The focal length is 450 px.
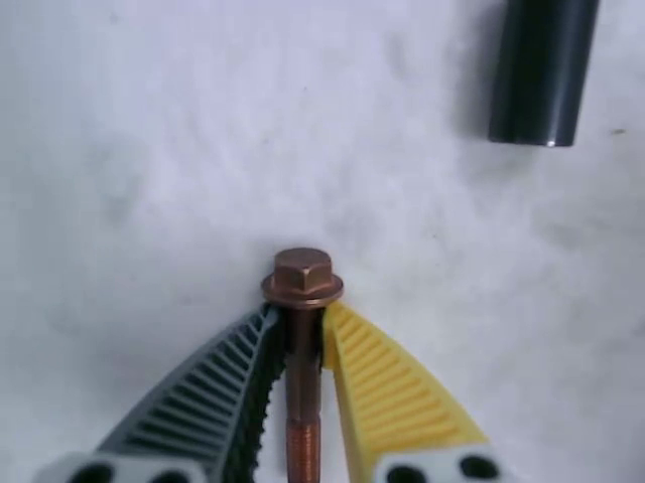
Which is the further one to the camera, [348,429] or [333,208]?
[333,208]

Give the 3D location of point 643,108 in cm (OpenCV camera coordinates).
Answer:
(7.6, -3.2, 10.8)

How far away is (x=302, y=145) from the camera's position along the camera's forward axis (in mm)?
113

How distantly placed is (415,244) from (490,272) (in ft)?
0.069

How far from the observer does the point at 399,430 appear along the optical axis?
83mm

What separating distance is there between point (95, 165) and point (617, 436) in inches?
6.40

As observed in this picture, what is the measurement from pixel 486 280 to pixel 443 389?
40mm

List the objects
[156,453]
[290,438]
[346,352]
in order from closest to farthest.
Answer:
[156,453], [346,352], [290,438]

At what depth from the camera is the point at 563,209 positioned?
114 mm

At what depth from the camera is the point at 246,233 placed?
0.120 m

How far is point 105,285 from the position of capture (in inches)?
4.93

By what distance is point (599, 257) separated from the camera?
0.117 metres

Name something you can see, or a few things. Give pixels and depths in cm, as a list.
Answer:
- loose sleeve [542,69]: 9.4 cm

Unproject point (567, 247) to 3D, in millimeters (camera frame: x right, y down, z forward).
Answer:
(63, 1, 117)

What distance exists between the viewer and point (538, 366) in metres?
0.126

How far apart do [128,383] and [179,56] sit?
0.301 ft

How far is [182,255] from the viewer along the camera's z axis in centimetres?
12.2
